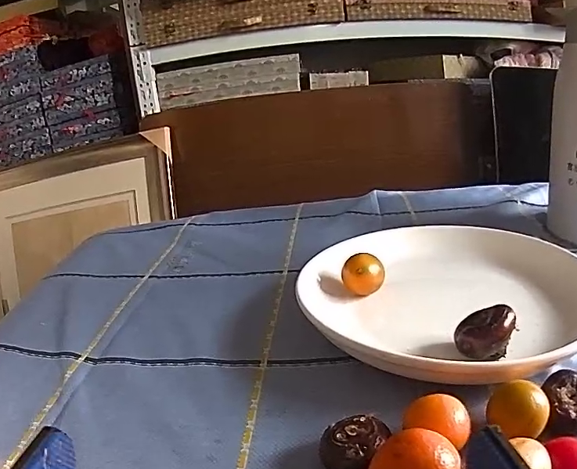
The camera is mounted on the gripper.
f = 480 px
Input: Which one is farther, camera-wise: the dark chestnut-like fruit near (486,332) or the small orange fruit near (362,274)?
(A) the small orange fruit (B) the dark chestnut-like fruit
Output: (A) the small orange fruit
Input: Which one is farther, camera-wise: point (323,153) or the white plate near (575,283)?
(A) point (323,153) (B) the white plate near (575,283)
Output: (A) point (323,153)
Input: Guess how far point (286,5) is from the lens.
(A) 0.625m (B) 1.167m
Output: (B) 1.167m
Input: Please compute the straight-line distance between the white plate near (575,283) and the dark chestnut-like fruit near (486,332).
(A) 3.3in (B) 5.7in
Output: (B) 5.7in
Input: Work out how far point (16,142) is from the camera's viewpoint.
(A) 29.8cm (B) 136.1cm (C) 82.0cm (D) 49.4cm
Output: (B) 136.1cm
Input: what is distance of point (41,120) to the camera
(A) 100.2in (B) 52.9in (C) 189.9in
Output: (B) 52.9in
